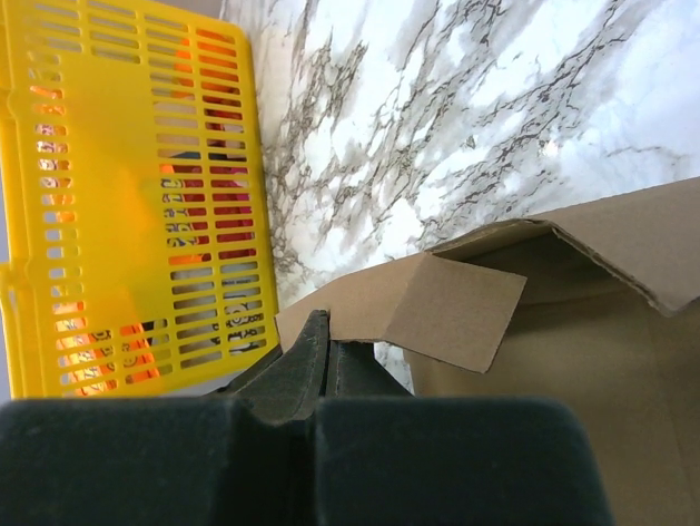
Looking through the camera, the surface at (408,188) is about 24.7 centimeters away.
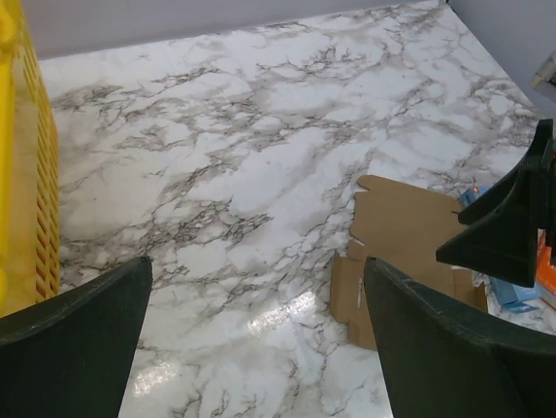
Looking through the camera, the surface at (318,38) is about 65.3 centimeters away.
